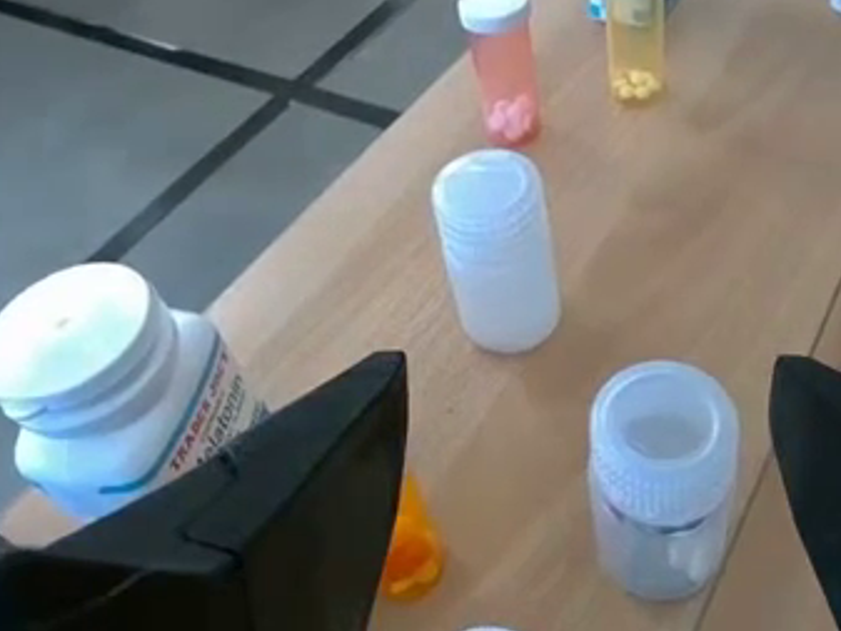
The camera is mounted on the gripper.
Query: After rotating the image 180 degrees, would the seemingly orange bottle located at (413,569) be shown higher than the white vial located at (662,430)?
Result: yes
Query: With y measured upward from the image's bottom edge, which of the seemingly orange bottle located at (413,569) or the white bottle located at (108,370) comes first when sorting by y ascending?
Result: the seemingly orange bottle
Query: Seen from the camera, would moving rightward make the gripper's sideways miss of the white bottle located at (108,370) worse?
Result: yes
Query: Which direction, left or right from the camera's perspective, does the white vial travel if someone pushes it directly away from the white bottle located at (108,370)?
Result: right
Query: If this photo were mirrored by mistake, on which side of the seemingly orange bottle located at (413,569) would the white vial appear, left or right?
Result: left
